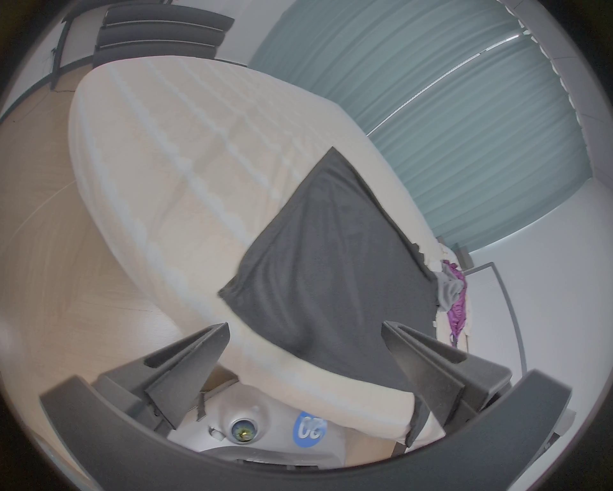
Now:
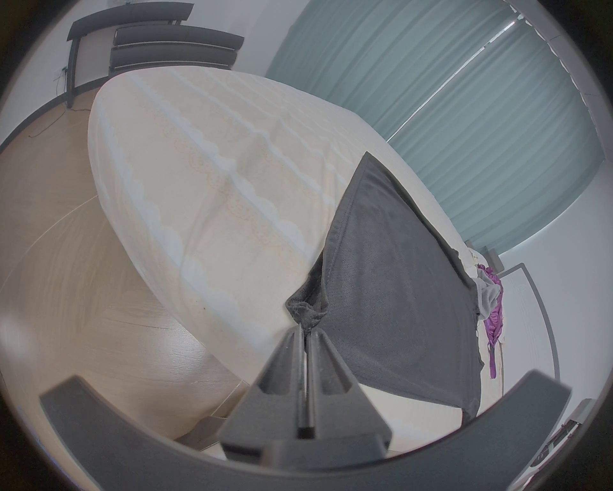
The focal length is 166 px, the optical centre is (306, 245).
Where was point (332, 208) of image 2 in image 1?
[278, 202]
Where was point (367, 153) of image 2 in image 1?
[332, 148]
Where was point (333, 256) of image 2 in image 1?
[269, 244]
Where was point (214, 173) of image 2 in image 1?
[174, 172]
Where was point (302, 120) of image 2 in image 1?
[269, 113]
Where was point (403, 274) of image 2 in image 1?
[344, 262]
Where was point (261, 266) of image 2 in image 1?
[205, 250]
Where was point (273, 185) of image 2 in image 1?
[224, 182]
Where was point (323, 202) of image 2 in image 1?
[270, 196]
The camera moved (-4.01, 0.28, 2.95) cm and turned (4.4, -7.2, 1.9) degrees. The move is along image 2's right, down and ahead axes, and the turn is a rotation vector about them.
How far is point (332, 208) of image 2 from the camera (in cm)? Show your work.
Match in image 1: (278, 202)
Lens distortion: small
Without the rotation = (278, 202) rotated by (-4.4, 7.2, -1.9) degrees = (298, 216)
Parallax in x = 298 - 332 = -34 px
Pixels from centre = 298 - 306 = -8 px
Depth = (focal length · move right - pixels from centre · move ahead) / parallax = (166 · (-4.01) - (-8) · 2.95) / (-34) = (-665.66 - (-23.6)) / (-34) = -642.06 / (-34) = 18.9 cm
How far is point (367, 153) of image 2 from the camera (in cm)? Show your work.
Match in image 1: (332, 148)
Lens distortion: too large to triangulate
Estimated depth ≈ 35.5 cm
